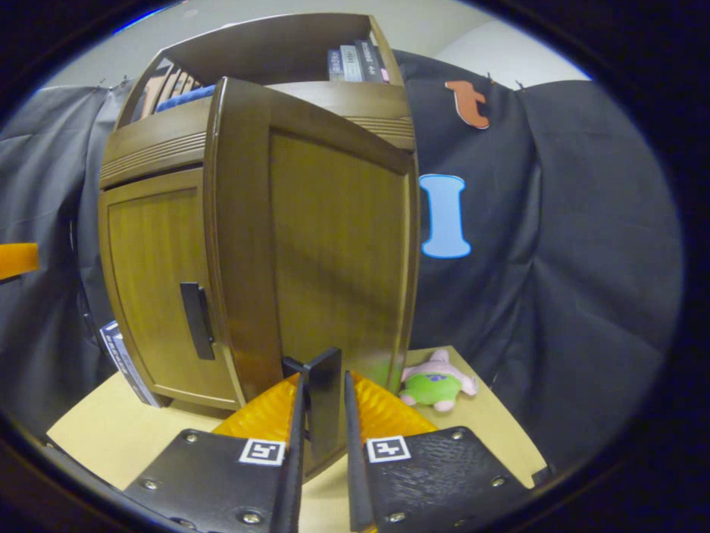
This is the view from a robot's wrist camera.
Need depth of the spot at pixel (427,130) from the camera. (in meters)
0.723 meters
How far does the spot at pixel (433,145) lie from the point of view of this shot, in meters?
0.735 meters
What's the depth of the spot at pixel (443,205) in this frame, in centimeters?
77.1 centimeters
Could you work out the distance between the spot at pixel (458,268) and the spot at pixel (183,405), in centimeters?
96.5 centimeters
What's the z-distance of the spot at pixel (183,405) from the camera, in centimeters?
39.6 centimeters
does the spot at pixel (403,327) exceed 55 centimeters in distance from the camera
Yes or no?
no
